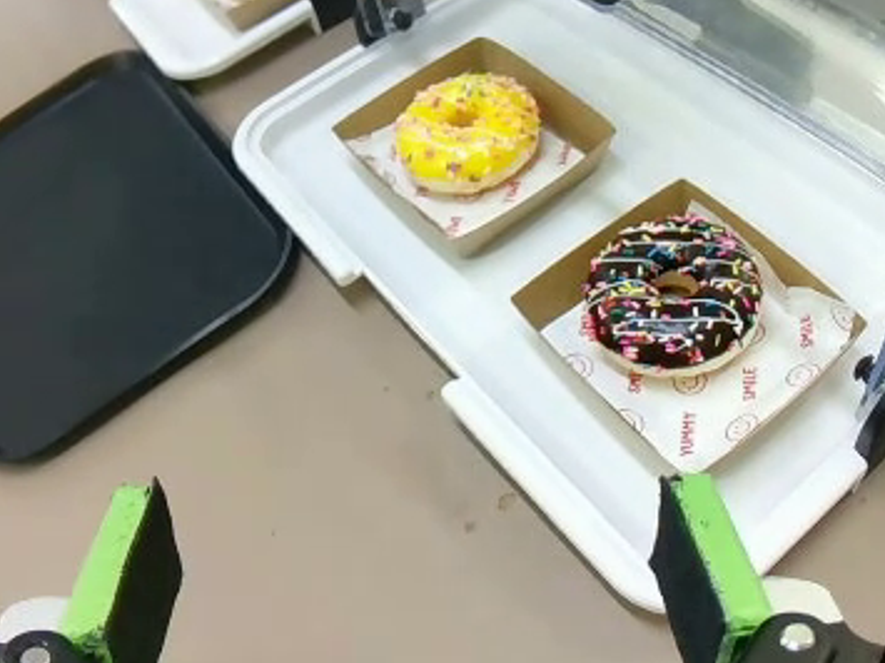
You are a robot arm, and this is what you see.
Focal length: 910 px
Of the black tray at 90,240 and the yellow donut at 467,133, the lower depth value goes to the yellow donut.
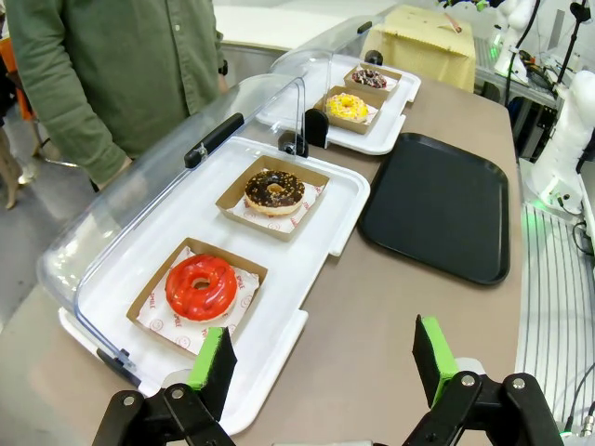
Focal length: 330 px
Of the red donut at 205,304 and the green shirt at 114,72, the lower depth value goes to the red donut.
